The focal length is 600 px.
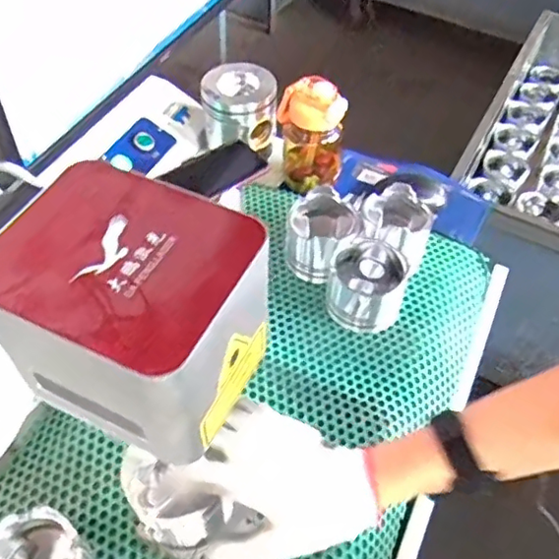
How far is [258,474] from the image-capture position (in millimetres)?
455

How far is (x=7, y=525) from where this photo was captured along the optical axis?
524mm

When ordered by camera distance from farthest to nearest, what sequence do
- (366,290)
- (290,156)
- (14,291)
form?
(290,156) > (366,290) > (14,291)

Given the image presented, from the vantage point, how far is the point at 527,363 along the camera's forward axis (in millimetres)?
1258

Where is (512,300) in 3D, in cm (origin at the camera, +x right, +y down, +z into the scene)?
(45.3, 4.1, 116.3)

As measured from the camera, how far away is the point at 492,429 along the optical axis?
17.41 inches

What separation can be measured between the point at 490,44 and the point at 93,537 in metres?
2.598

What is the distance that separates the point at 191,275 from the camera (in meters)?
0.277

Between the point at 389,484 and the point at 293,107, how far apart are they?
0.558 m

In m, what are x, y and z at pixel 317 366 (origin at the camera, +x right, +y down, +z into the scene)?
(0.045, 0.104, 0.713)

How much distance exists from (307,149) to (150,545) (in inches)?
22.79

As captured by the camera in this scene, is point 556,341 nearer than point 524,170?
Yes

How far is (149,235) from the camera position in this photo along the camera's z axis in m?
0.291

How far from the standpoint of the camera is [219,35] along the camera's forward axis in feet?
7.619

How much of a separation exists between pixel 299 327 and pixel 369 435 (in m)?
0.164

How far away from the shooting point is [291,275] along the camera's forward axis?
2.623 feet

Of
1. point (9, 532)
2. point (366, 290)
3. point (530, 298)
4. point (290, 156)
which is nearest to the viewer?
point (9, 532)

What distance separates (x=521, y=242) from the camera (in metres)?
1.046

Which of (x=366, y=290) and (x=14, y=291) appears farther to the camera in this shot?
(x=366, y=290)

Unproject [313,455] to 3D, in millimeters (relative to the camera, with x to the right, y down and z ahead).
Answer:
(27, 142, 484)

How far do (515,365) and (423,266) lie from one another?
1.918ft

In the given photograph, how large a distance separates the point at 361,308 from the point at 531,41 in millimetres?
1166

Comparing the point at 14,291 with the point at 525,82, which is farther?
the point at 525,82
